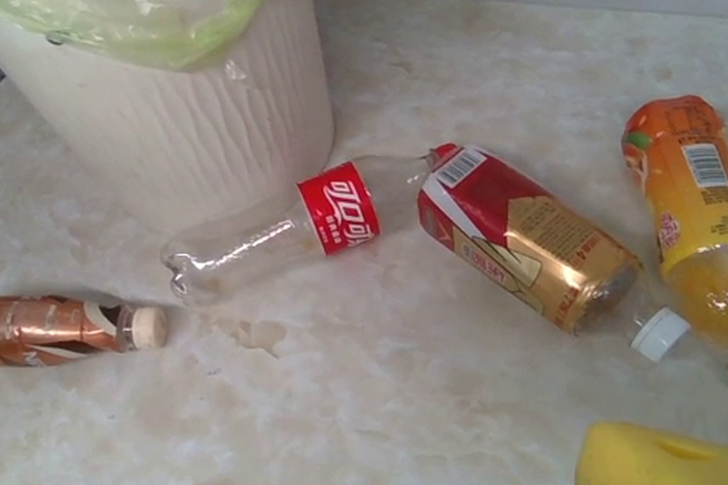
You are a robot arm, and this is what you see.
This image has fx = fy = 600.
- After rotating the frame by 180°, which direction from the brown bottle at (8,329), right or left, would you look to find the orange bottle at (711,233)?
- Left
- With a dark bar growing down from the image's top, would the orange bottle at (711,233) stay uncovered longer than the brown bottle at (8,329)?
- No
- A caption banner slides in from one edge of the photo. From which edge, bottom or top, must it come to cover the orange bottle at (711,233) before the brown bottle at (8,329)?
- Top
